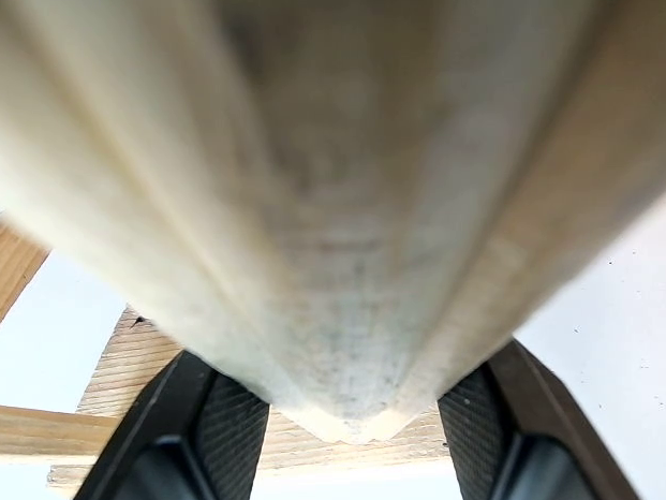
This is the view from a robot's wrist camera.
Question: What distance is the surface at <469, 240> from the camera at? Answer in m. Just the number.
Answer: 0.045

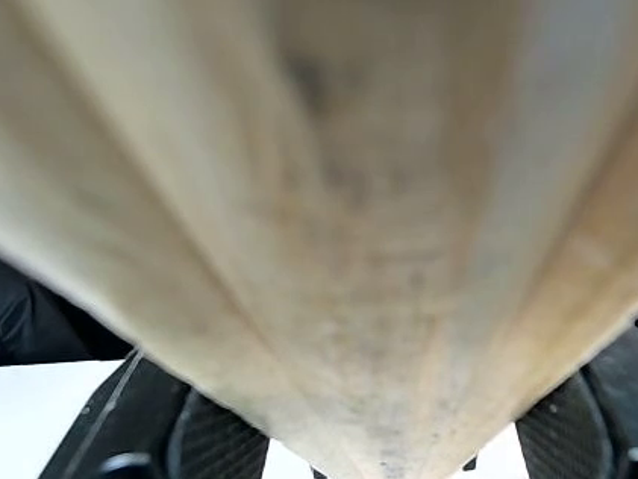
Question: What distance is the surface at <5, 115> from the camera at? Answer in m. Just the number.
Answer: 0.043

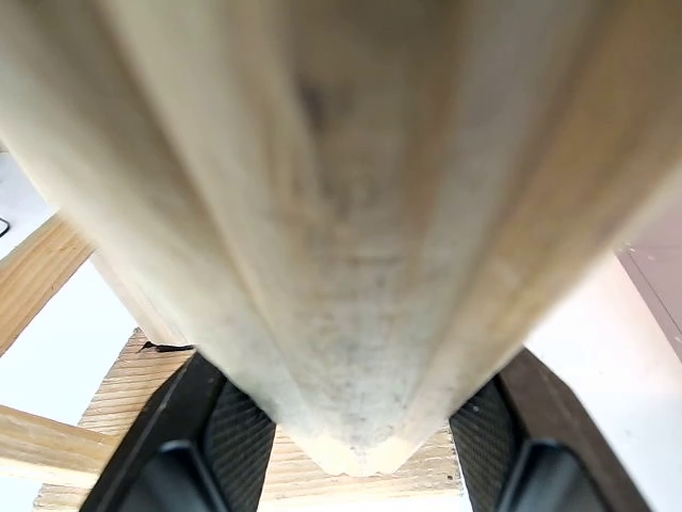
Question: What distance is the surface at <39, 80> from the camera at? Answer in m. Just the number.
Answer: 0.035

